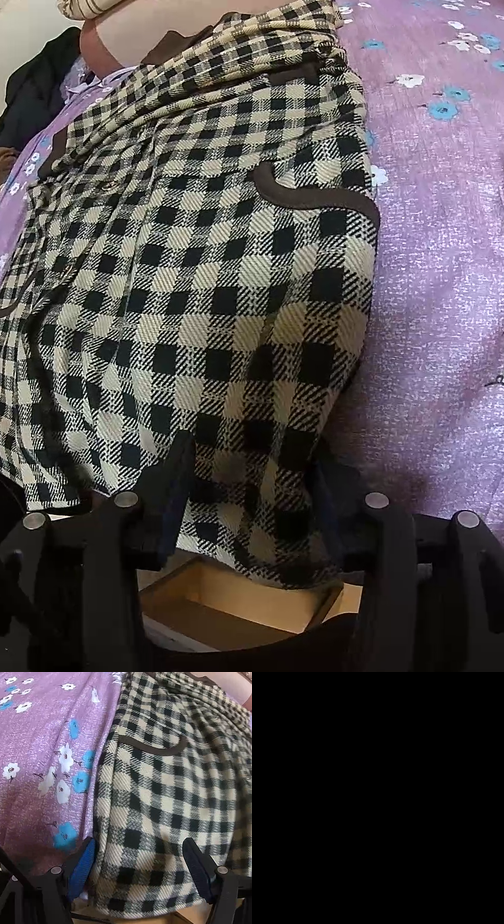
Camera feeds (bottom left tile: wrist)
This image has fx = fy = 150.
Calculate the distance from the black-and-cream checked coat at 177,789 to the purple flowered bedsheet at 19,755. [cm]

17.2 cm

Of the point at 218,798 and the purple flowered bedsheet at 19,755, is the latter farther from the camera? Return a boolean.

false

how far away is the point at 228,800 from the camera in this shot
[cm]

16.3 cm

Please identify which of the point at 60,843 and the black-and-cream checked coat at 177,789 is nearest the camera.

the point at 60,843

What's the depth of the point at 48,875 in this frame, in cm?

6.8 cm

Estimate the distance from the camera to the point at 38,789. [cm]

11.7 cm

